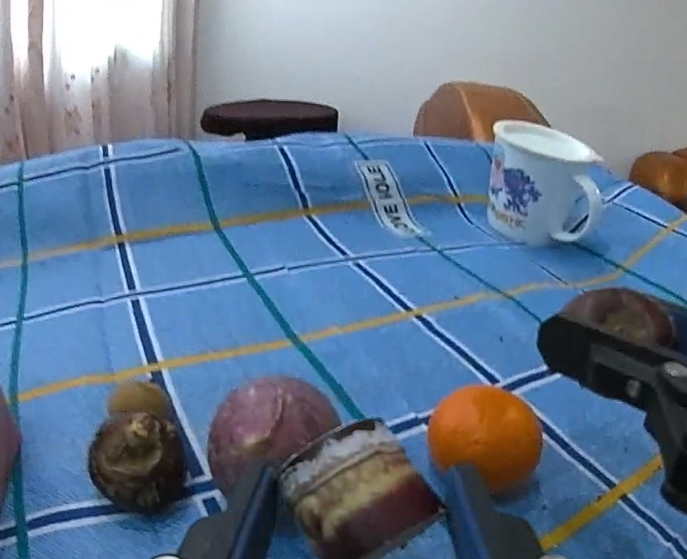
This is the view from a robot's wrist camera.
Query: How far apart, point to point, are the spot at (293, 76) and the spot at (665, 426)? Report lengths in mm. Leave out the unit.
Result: 2557
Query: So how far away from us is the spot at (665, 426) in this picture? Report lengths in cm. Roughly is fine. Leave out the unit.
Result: 9
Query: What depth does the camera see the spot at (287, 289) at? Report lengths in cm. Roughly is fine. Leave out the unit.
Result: 31
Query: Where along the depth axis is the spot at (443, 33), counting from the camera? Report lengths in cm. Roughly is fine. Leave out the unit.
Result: 223
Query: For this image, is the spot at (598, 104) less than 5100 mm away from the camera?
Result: Yes.
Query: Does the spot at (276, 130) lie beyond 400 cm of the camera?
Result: No.
